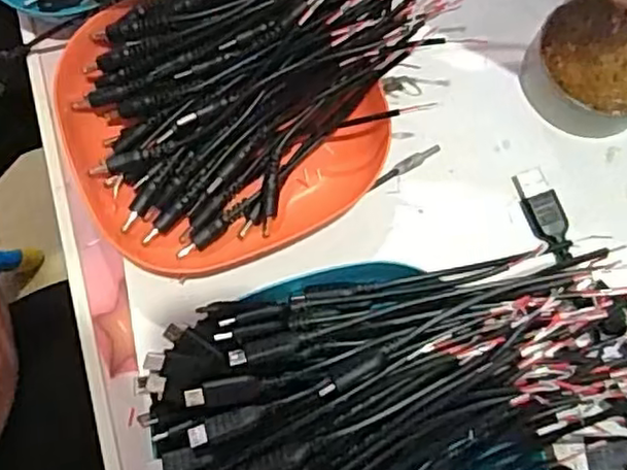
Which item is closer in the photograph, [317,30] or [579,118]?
[317,30]

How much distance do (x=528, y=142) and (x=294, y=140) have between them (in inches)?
4.57

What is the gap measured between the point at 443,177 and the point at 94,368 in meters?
0.183

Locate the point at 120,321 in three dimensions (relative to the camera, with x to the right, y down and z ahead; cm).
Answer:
(-8.7, 3.8, 31.1)

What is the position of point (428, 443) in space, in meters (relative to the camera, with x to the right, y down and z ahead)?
(0.042, 0.076, 0.266)

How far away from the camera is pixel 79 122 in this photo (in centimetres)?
31.6

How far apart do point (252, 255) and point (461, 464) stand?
123 mm

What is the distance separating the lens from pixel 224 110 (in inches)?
11.94

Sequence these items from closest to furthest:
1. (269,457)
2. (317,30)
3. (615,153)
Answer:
1. (269,457)
2. (317,30)
3. (615,153)

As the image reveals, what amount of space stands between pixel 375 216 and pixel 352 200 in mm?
13

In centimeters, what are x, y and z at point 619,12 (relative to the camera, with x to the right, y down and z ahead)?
(15.0, -10.9, 32.8)

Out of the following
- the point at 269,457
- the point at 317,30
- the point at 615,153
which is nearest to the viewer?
the point at 269,457

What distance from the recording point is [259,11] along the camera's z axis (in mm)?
302

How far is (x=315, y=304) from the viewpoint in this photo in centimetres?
28.0

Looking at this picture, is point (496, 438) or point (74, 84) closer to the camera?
point (496, 438)

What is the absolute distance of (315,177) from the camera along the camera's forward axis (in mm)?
323

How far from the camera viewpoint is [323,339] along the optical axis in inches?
10.69

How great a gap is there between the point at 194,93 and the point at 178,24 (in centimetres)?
3.4

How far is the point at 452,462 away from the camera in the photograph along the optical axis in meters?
0.273

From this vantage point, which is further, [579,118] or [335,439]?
[579,118]

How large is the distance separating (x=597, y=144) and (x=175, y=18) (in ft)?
0.700

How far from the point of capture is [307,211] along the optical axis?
322mm

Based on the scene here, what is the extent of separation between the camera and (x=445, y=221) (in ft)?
1.064
